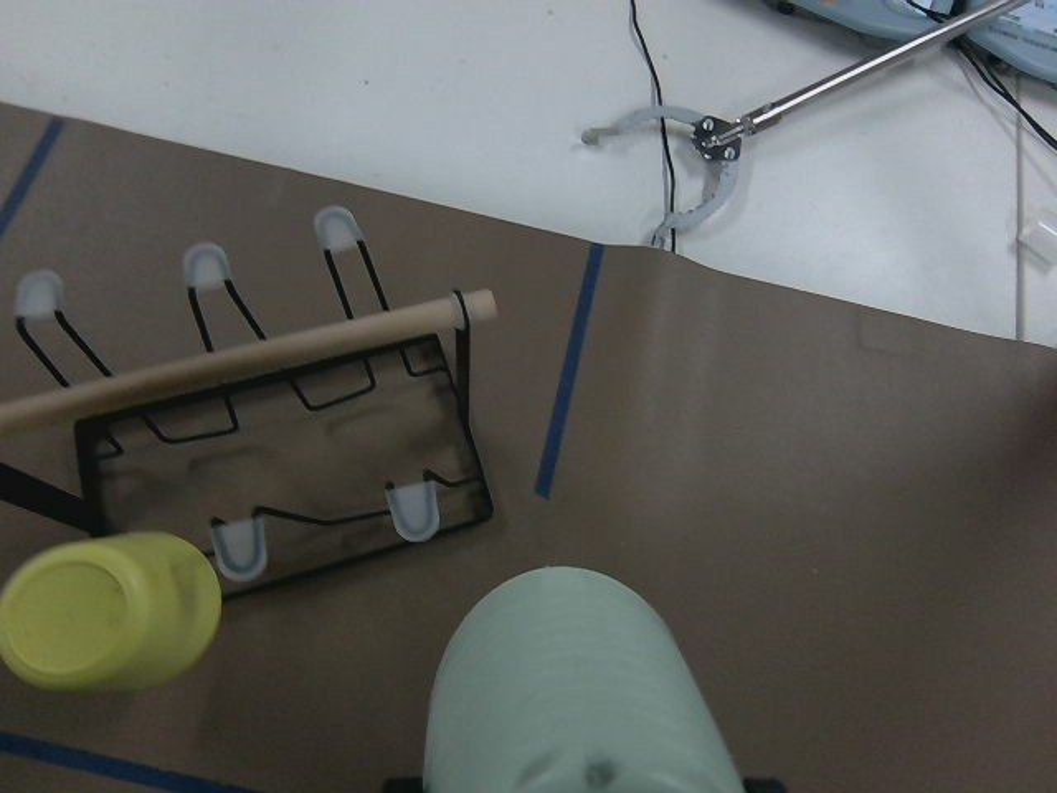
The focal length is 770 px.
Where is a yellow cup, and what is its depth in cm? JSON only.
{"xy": [111, 612], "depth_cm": 30.7}
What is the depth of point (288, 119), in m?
0.66
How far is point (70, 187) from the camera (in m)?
0.54
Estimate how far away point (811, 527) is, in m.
0.51
